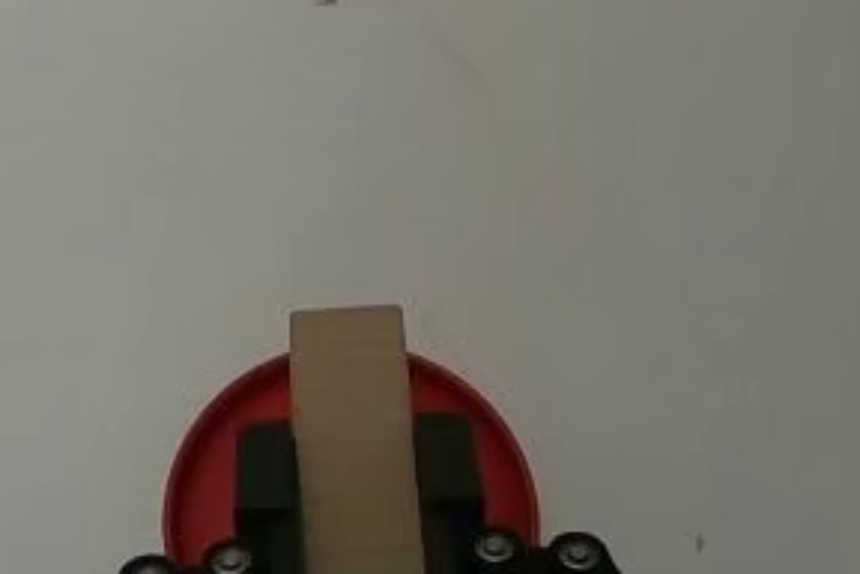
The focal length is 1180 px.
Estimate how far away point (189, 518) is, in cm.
20.5
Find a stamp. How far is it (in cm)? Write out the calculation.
Position in the image: (356, 452)
Edges: (299, 483), (416, 478)
Apparent size = √((416 - 299)² + (483 - 478)²) = 117 px
Actual size ≈ 1.6 cm
Depth = focal length · actual size / apparent size = 1180 · 1.6 / 117 = 16.1 cm
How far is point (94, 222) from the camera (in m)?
0.258
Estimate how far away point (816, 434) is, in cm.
22.7
